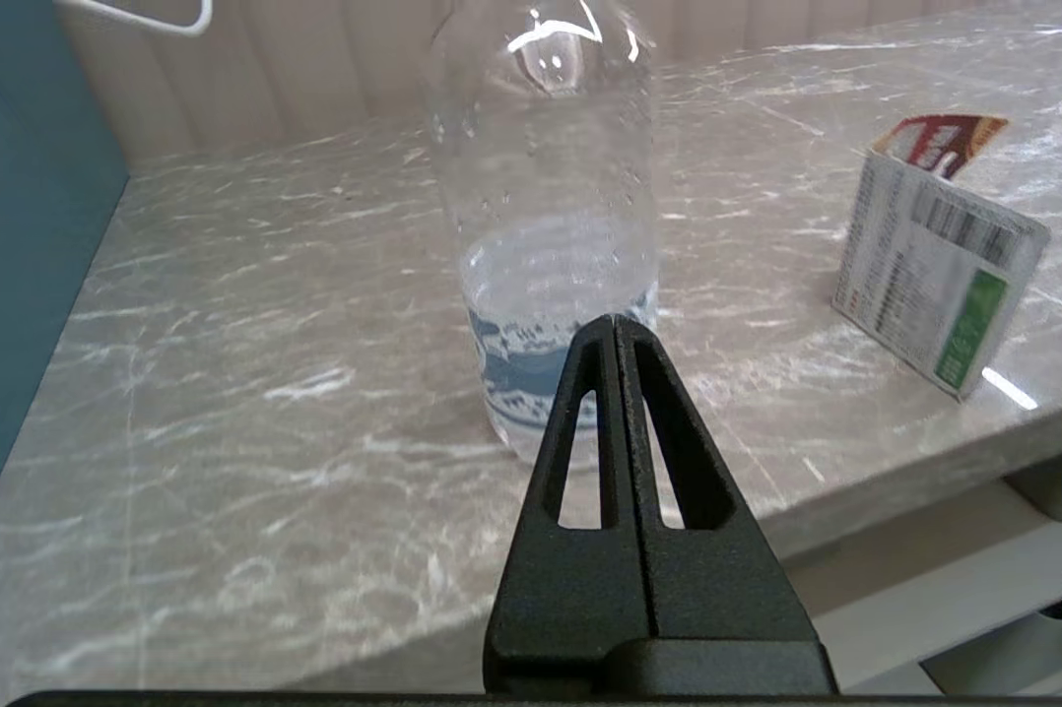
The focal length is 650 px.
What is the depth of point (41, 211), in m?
0.374
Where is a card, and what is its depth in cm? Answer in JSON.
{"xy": [941, 267], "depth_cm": 25.3}
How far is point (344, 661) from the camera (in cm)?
20.0
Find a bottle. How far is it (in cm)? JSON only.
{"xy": [547, 197], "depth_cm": 17.5}
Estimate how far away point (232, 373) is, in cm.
32.3
